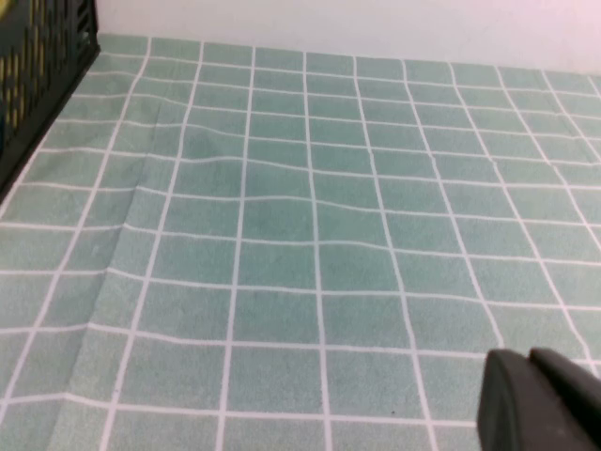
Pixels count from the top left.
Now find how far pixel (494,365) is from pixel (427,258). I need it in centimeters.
Approximately 26.1cm.

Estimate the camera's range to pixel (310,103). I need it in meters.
Maybe 0.488m.

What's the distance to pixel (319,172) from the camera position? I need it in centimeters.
Depth: 41.7cm.

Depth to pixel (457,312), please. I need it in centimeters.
33.4cm from the camera.

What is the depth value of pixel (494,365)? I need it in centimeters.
It's roughly 10.8cm from the lens.

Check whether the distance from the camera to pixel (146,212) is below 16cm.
No.

